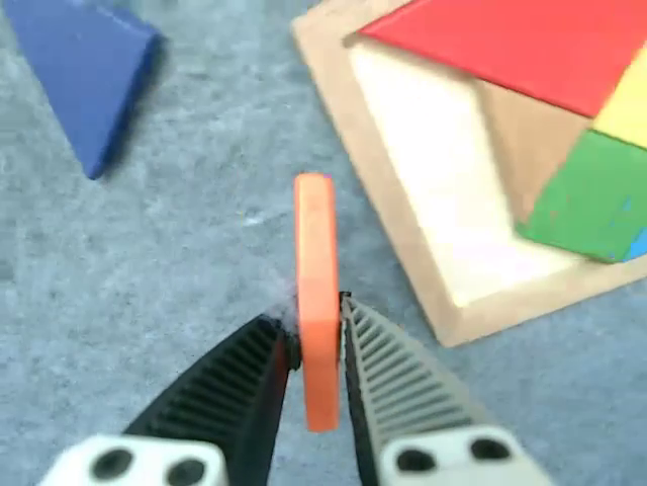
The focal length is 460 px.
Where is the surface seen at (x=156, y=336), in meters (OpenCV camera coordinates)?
(-0.063, 0.035, 0.173)

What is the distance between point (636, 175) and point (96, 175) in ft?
0.511

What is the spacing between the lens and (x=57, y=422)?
0.644 feet

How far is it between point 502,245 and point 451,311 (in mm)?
28

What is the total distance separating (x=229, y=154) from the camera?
0.138 metres

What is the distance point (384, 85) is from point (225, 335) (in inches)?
4.16

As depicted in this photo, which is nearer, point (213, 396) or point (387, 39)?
point (213, 396)

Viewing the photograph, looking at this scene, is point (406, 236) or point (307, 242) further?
point (406, 236)

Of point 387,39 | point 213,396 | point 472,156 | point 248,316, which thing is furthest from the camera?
point 248,316

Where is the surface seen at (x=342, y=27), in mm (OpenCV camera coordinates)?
(5, -53, 113)

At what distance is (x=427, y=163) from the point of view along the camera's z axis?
0.450ft

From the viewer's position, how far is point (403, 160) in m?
0.137

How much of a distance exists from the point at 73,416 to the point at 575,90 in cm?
21.9

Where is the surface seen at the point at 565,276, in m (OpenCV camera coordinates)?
(0.080, 0.011, 0.151)

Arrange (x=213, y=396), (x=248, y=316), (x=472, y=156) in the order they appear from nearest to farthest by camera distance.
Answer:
(x=213, y=396)
(x=472, y=156)
(x=248, y=316)

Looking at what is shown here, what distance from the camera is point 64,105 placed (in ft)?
0.403

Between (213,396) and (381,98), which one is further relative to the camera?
(381,98)

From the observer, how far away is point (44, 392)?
188 millimetres

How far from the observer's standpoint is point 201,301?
0.541 ft

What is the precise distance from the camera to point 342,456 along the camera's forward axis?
0.204 metres

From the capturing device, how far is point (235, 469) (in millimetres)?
78

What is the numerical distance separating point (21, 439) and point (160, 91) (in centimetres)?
17.4
